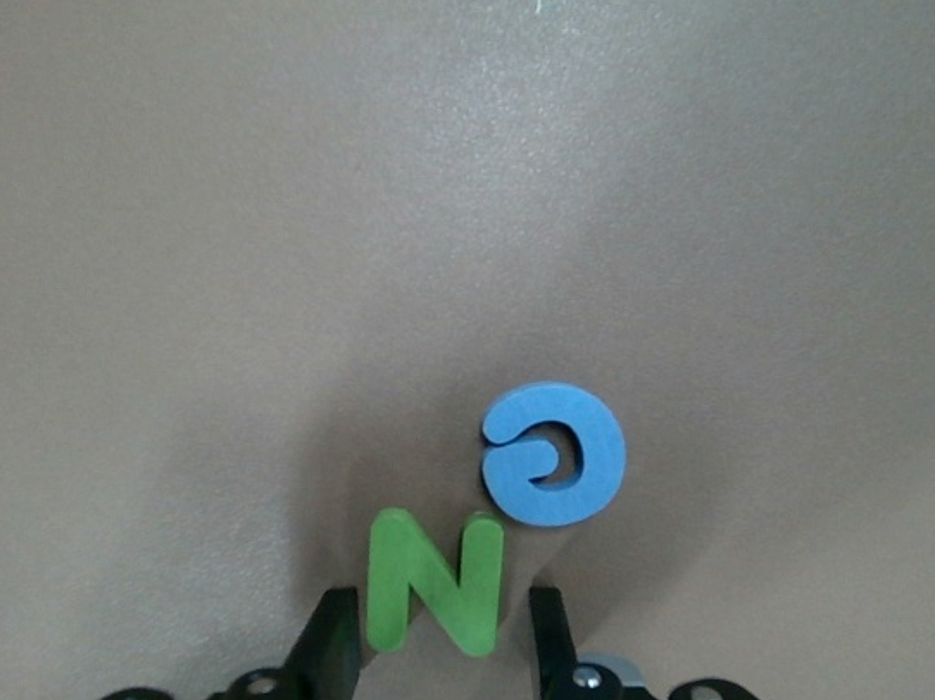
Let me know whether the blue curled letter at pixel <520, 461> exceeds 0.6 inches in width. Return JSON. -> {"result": true}
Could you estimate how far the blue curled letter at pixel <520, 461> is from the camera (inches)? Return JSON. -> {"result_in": 5.6}
